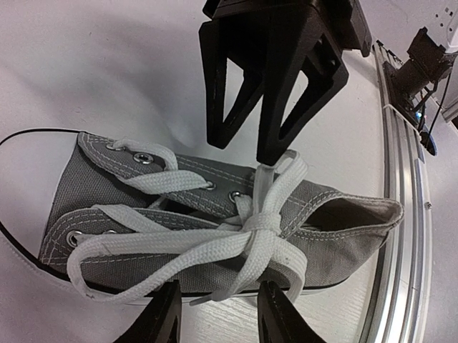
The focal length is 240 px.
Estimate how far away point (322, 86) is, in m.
0.133
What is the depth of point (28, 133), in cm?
10.6
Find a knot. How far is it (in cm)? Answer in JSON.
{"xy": [262, 221], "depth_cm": 9.5}
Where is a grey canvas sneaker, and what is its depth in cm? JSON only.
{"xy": [122, 217], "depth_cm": 9.6}
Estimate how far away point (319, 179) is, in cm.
21.5
